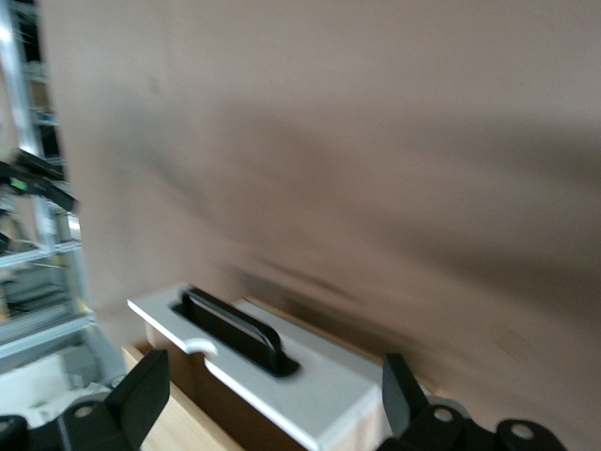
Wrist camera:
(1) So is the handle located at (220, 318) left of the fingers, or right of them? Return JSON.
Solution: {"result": "left"}
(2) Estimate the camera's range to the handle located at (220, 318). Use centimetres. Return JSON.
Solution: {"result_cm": 41.2}
